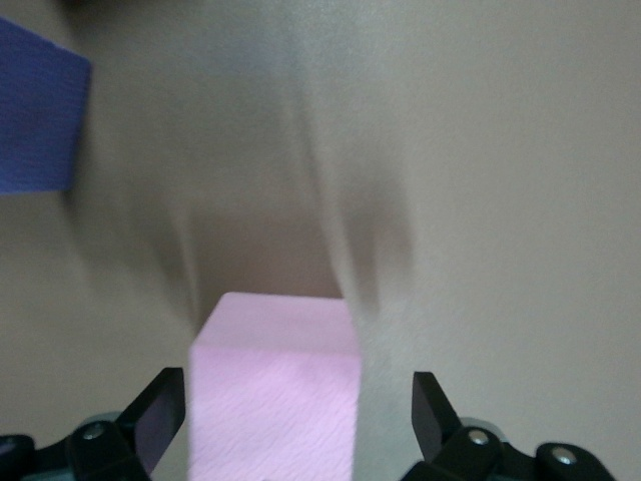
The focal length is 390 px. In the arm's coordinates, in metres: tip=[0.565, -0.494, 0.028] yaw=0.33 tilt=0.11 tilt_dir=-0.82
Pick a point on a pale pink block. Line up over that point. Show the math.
Pale pink block: at (274, 378)
Where the gripper would land: (299, 391)
Error right in the image ≈ -0.006 m
Error up in the image ≈ 0.029 m
Image right, in the arm's axes = (cos(yaw), sin(yaw)) = (cos(0.33), sin(0.33)) = (0.946, 0.324)
Image up, in the arm's axes = (-sin(yaw), cos(yaw)) = (-0.324, 0.946)
Move = error right × image right + error up × image up = -0.006 × (0.946, 0.324) + 0.029 × (-0.324, 0.946) = (-0.015, 0.025) m
New position = tip + move = (0.565, -0.494) + (-0.015, 0.025) = (0.550, -0.469) m
Length of the move = √((-0.015)² + 0.025²) = 0.029 m
Lined up before moving (within 0.02 m)? 0.029 ≥ 0.02, so no
